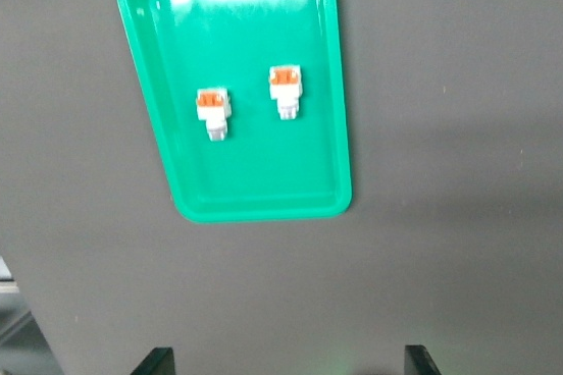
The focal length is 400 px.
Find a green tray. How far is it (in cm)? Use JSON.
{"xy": [203, 31], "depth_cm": 50.4}
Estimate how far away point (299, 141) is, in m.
0.550
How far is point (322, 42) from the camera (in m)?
0.490
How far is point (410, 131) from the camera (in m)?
0.524
